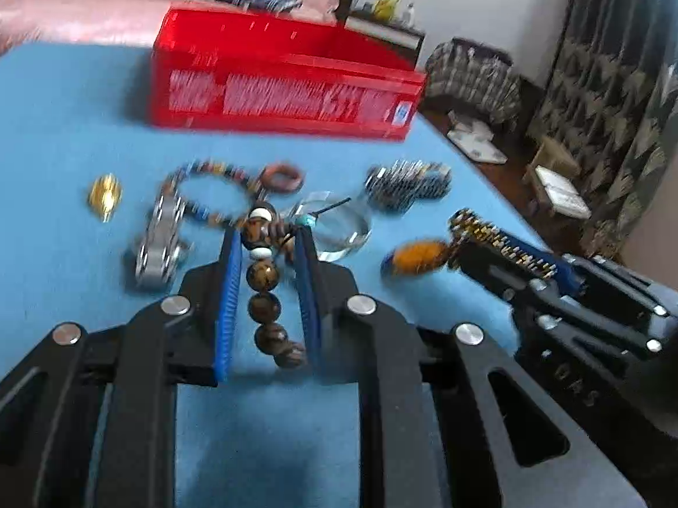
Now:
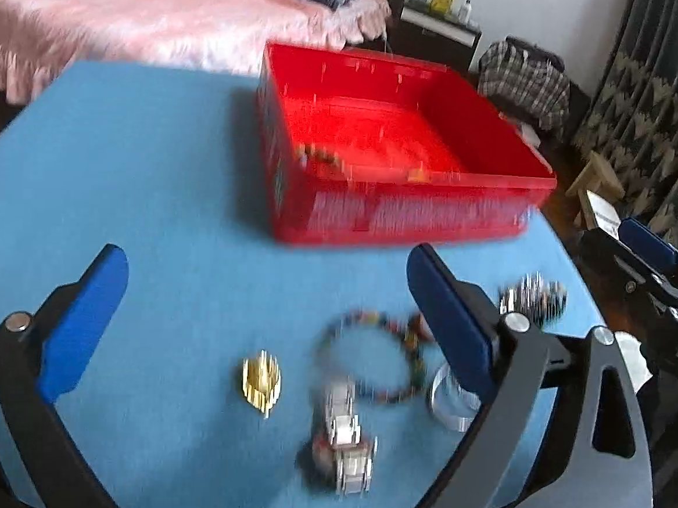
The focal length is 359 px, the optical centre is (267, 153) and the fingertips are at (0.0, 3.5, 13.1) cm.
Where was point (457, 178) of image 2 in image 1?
[304, 59]
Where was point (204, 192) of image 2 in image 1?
[103, 103]
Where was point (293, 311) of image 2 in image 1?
[150, 163]
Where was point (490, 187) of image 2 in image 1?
[339, 69]
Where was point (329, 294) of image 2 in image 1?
[186, 155]
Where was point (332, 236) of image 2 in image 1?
[196, 119]
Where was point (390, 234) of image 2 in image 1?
[246, 115]
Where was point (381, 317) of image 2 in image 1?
[228, 167]
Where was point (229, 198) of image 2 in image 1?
[122, 106]
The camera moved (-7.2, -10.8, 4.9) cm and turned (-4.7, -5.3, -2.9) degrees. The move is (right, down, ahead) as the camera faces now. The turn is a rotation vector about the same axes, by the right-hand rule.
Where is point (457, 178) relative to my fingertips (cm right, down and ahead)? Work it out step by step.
Match in image 1: (304, 59)
Lens distortion: noticeable, but triangulation still works here
Without the rotation = (304, 59) rotated by (4.7, 5.3, 2.9) degrees = (345, 28)
Parallax in y = 28 - 178 = -150 px
Pixels from centre = 28 - 153 = -125 px
Depth = (focal length * move down - pixels from centre * move ahead) / parallax = (359 * (-10.8) - (-125) * 4.9) / (-150) = (-3877.2 - (-612.5)) / (-150) = -3264.7 / (-150) = 21.8 cm
Right of the camera: about 12.9 cm
Down from the camera: about 1.7 cm
From the fingertips = (right, down, depth) - fingertips = (12.9, 1.7, 21.8) - (0.0, 3.5, 13.1) = (12.9, -1.8, 8.7) cm
Between the fingers? no
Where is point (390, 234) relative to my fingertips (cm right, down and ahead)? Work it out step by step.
Match in image 1: (246, 115)
Lens distortion: small
Without the rotation = (246, 115) rotated by (4.7, 5.3, 2.9) degrees = (282, 85)
Parallax in y = 85 - 234 = -149 px
Pixels from centre = 85 - 153 = -68 px
Depth = (focal length * move down - pixels from centre * move ahead) / parallax = (359 * (-10.8) - (-68) * 4.9) / (-149) = (-3877.2 - (-333.2)) / (-149) = -3544 / (-149) = 23.8 cm
Right of the camera: about 8.7 cm
Down from the camera: about 5.7 cm
From the fingertips = (right, down, depth) - fingertips = (8.7, 5.7, 23.8) - (0.0, 3.5, 13.1) = (8.7, 2.2, 10.7) cm
Between the fingers? no
